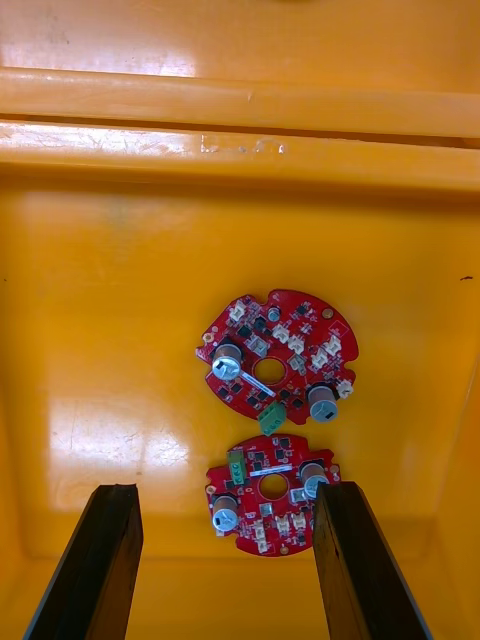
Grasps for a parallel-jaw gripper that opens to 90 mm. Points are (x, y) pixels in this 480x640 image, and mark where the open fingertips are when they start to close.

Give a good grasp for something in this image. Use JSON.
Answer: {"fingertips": [[258, 428], [361, 328]]}

